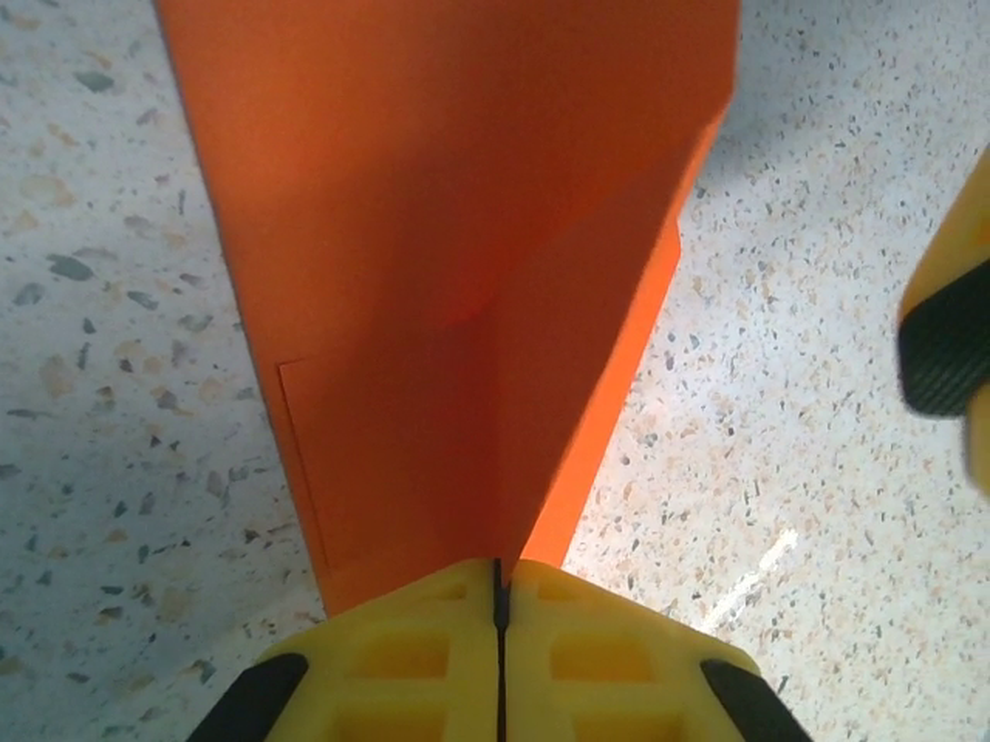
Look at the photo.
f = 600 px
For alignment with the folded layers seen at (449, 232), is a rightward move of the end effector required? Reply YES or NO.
NO
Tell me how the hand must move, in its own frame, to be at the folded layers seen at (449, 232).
0.4 in left, 1.8 in up, 1.6 in forward
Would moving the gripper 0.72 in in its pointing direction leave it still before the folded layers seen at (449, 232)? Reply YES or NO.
YES
